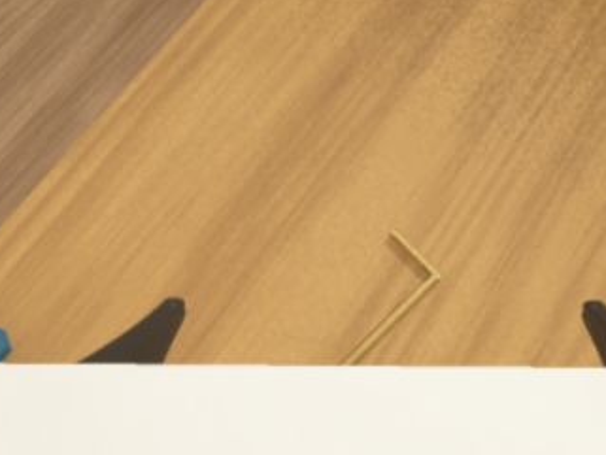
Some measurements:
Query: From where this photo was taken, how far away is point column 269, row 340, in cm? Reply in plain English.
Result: Looks like 26.8cm.
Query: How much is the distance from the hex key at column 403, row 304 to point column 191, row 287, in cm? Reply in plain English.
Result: They're about 7.6cm apart.
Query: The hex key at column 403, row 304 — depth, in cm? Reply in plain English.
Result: That's 26.7cm.
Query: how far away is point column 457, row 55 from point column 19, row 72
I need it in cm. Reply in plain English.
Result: I'd say 17.2cm.
